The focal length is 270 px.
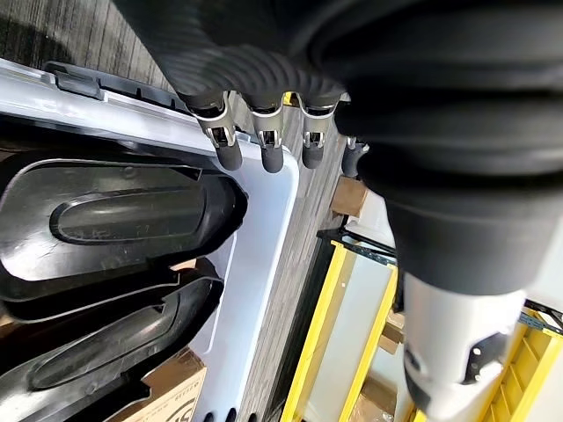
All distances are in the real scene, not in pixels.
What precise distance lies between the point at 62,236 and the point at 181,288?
0.516 feet

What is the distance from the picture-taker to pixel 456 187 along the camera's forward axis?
0.162ft

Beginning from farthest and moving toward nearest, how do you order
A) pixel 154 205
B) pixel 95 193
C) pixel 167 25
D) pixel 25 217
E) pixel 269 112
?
1. pixel 154 205
2. pixel 95 193
3. pixel 25 217
4. pixel 269 112
5. pixel 167 25

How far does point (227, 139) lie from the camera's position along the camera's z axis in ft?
0.49

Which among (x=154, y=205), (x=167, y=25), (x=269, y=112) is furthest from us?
(x=154, y=205)

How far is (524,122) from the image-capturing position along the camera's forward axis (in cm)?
4.2

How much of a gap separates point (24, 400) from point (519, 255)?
1.352 ft

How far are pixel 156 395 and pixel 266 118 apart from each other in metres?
0.42

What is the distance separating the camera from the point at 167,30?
69 millimetres

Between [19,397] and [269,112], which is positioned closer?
[269,112]

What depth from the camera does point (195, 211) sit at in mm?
404

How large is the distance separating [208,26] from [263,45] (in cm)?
1.4

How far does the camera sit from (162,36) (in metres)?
0.07

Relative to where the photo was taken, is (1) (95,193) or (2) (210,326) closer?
(1) (95,193)

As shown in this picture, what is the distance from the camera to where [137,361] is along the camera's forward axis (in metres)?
0.38

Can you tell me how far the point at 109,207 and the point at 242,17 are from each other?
299 millimetres

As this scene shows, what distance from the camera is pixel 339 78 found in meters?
0.06

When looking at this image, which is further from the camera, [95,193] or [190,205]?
[190,205]

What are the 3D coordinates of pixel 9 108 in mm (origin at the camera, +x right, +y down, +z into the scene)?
(-163, -70, 159)

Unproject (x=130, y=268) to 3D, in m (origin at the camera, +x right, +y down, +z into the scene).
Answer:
(-0.190, 0.050, 0.334)

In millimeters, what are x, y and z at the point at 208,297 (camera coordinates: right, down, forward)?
(-137, 121, 475)

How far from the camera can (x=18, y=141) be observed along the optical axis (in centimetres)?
23.2

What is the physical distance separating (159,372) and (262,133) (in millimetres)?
421
